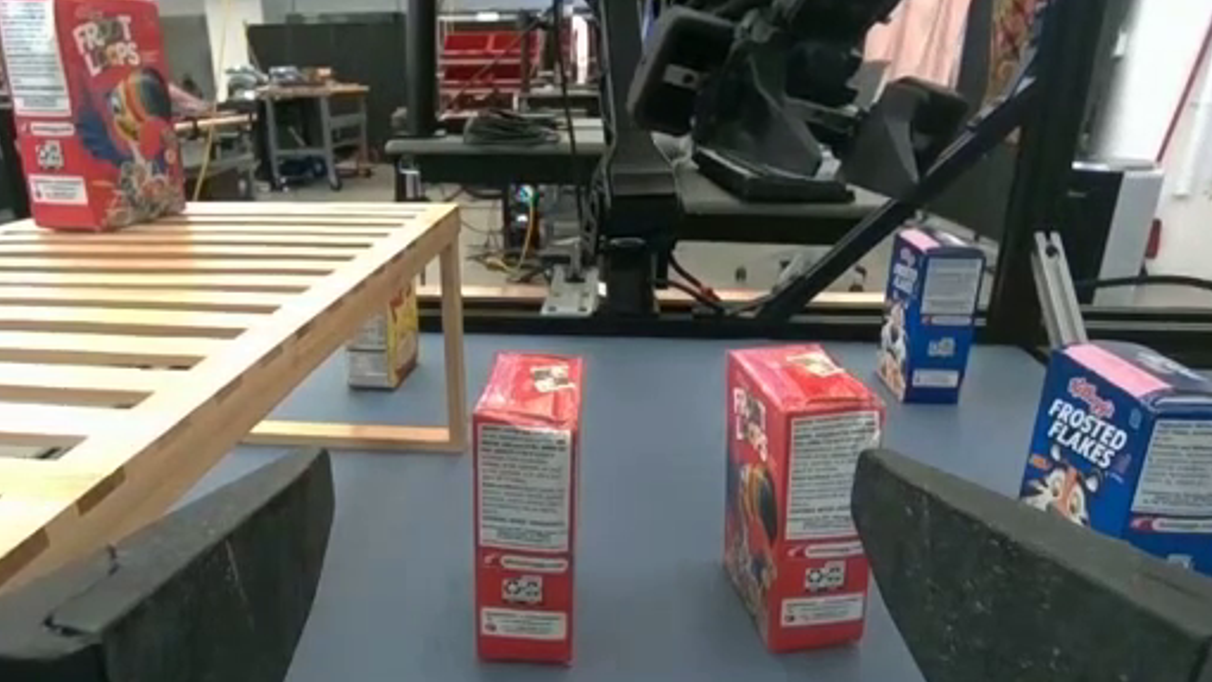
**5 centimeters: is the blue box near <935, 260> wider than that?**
yep

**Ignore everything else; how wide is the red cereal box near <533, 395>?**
about 4.0 centimeters

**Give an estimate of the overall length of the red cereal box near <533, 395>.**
about 13.2 centimeters

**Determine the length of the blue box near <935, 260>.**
about 13.0 centimeters

